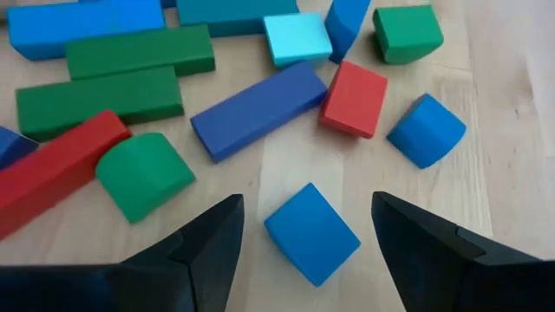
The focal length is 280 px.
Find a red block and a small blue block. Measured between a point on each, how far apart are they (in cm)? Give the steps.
Red block: at (45, 177), depth ≈ 11.7 cm
Small blue block: at (427, 133), depth ≈ 15.7 cm
Gap across the image ≈ 18.2 cm
Depth gap = 15.7 - 11.7 = 4.0 cm
Straight-line distance = sqrt(gap across the image^2 + depth gap^2) = sqrt(18.2^2 + 4.0^2) = 18.6 cm
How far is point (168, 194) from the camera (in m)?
0.134
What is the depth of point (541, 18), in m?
0.225
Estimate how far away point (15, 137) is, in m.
0.128
